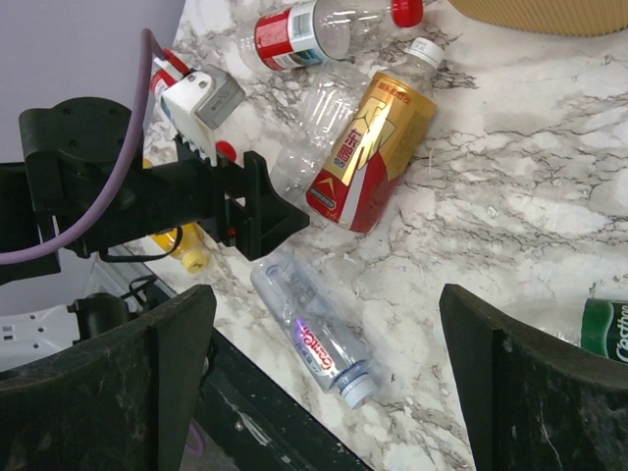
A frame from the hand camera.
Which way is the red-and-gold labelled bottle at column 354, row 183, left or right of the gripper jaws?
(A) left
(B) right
B
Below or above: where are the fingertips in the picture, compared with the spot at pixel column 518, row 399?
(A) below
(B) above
B
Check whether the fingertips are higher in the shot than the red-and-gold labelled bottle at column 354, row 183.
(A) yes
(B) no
B
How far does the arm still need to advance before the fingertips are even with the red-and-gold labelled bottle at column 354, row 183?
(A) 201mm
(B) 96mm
A
